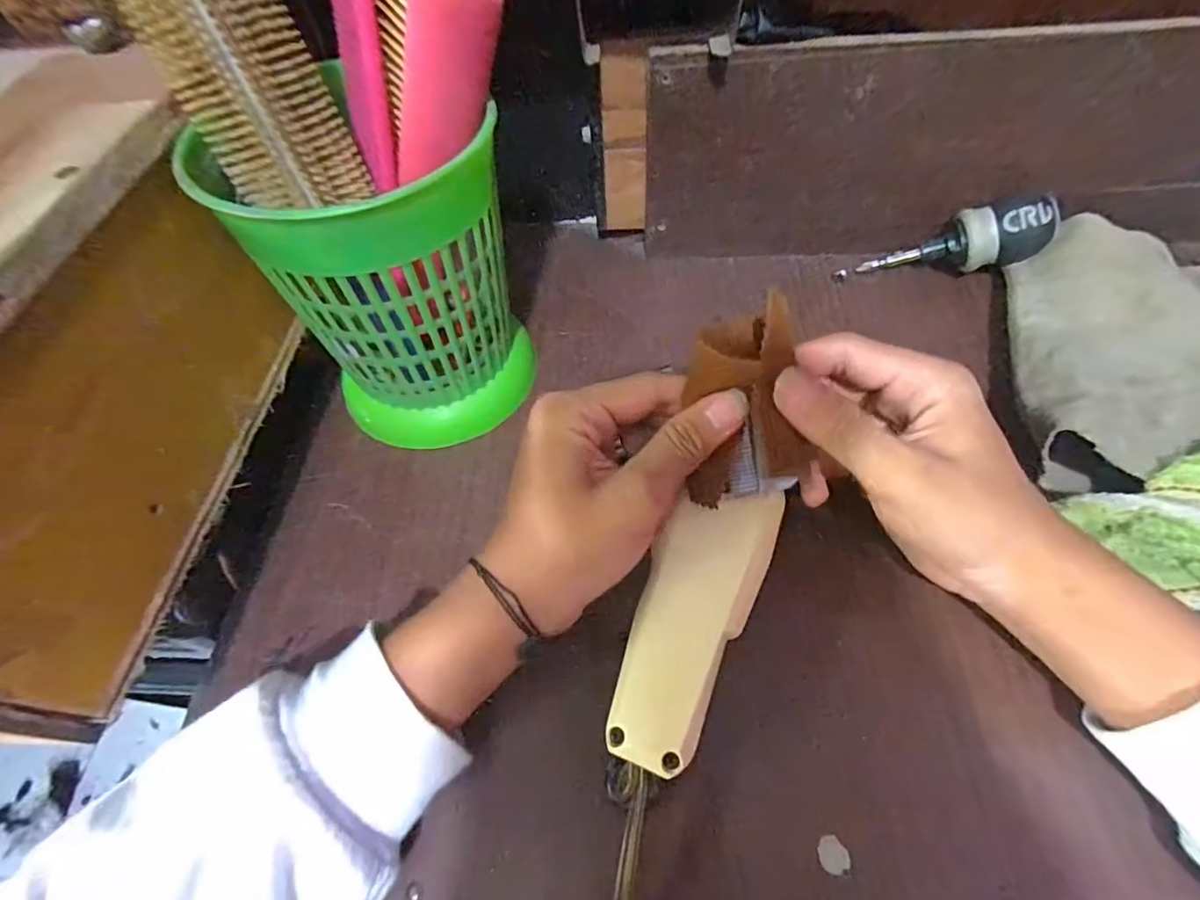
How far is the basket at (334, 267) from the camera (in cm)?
26.8
